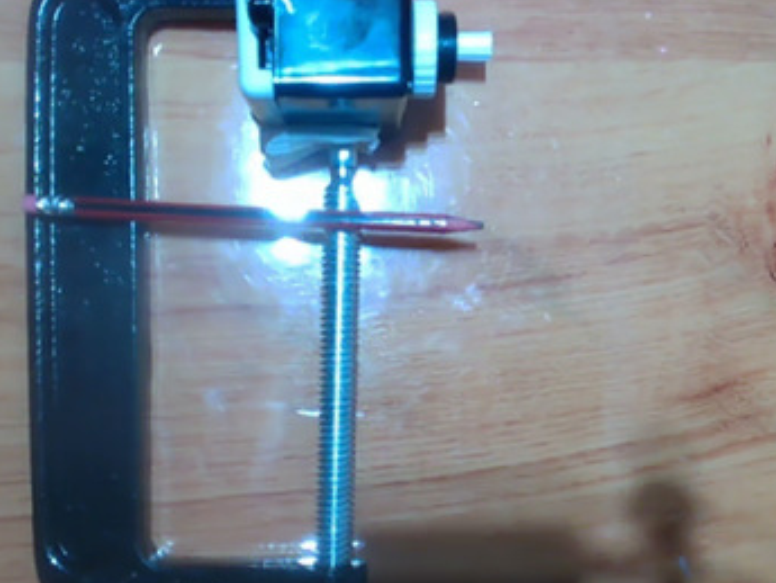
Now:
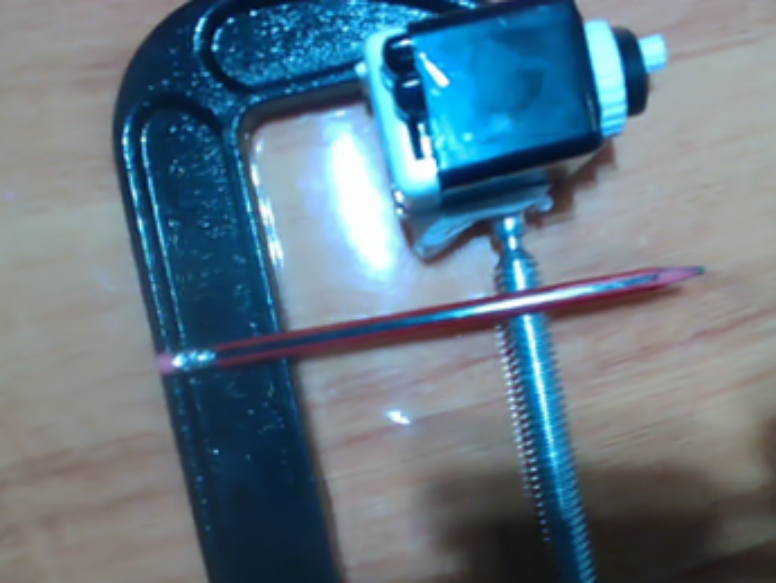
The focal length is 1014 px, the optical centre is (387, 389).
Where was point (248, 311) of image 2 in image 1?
[112, 178]
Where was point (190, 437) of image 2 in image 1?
[39, 274]
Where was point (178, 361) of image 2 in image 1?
[42, 204]
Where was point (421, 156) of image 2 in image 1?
[264, 67]
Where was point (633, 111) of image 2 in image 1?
[442, 78]
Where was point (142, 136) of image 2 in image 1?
[56, 13]
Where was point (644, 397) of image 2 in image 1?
[427, 327]
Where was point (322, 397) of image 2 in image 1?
[163, 268]
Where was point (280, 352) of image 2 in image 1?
[130, 215]
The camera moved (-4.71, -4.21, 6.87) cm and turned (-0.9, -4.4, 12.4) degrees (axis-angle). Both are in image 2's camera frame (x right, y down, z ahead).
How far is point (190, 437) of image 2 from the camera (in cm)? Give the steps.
Same point in image 1: (39, 274)
Lens distortion: small
Without the rotation = (39, 274) rotated by (0.9, 4.4, -12.4) degrees = (105, 328)
Parallax in y = 328 − 437 = -109 px
Pixels from centre = 328 − 389 = -61 px
Depth = (focal length × move down − pixels from centre × move ahead) ÷ parallax = (1014 × (-4.21) − (-61) × 6.87) ÷ (-109) = (-4268.94 − (-419.07)) ÷ (-109) = -3849.87 ÷ (-109) = 35.3 cm
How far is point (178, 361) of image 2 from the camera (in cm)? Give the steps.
Same point in image 1: (42, 204)
Lens distortion: small
Without the rotation = (42, 204) rotated by (0.9, 4.4, -12.4) degrees = (93, 261)
Parallax in y = 261 − 361 = -100 px
Pixels from centre = 261 − 389 = -128 px
Depth = (focal length × move down − pixels from centre × move ahead) ÷ parallax = (1014 × (-4.21) − (-128) × 6.87) ÷ (-100) = (-4268.94 − (-879.36)) ÷ (-100) = -3389.58 ÷ (-100) = 33.9 cm
